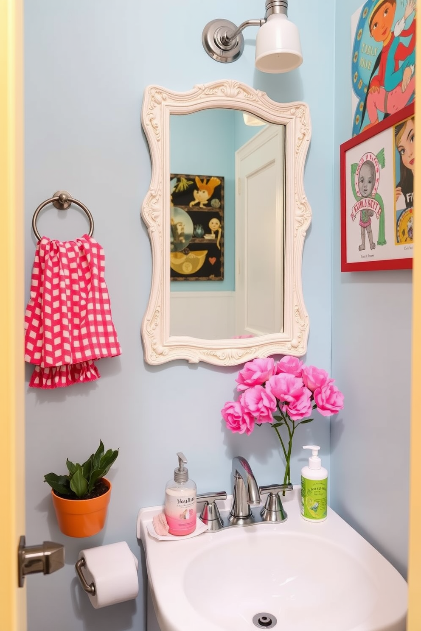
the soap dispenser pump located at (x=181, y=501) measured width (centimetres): 7
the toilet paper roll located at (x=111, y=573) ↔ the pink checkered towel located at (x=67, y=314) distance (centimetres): 59
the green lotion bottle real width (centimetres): 6
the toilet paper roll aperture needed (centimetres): 12
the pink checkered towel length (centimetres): 33
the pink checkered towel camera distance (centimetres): 160
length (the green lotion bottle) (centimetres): 19
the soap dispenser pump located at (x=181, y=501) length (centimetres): 20
